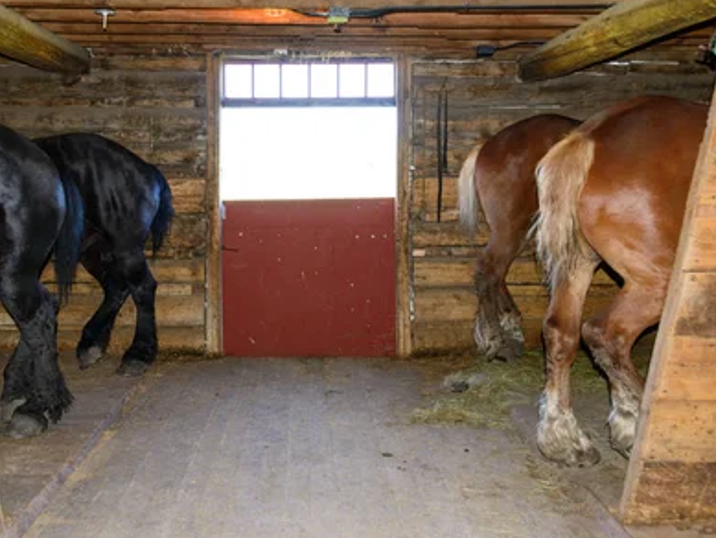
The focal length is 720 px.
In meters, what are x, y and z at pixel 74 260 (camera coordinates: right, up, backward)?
(-2.05, 0.06, -5.09)

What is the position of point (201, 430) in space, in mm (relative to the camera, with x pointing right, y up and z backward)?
(-943, -966, -4336)

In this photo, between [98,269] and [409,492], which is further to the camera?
[98,269]

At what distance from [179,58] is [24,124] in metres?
1.49

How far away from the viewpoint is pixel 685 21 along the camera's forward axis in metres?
3.84

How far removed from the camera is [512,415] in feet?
15.4

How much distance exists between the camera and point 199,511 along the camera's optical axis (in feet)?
10.5

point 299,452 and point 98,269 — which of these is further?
point 98,269

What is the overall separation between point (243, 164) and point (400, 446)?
3251mm

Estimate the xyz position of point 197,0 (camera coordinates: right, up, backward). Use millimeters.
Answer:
(-974, 1630, -4283)

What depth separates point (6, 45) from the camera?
14.3 ft

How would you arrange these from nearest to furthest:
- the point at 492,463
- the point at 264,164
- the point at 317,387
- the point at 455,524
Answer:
1. the point at 455,524
2. the point at 492,463
3. the point at 317,387
4. the point at 264,164

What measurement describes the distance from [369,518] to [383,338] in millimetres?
3449

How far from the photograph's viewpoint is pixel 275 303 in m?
6.49

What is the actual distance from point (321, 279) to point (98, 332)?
1.97 metres

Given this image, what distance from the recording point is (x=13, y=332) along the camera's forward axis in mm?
6162

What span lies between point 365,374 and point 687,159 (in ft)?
10.1

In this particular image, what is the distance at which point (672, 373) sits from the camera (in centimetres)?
301

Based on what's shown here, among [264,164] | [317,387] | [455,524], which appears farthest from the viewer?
[264,164]

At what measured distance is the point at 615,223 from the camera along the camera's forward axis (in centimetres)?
362

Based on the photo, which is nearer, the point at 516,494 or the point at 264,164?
the point at 516,494

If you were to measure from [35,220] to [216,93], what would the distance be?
8.78ft

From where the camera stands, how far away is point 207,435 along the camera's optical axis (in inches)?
167
